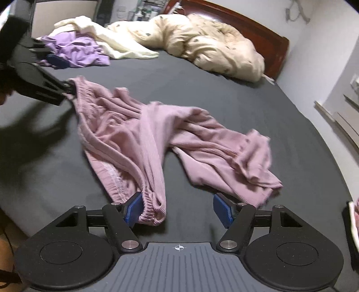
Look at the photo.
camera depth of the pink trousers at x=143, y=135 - 7.5 in
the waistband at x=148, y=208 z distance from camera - 5.3 in
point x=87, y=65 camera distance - 14.2 in
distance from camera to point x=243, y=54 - 27.5 in
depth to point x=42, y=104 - 8.4 in
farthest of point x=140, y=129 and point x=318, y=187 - Point x=318, y=187
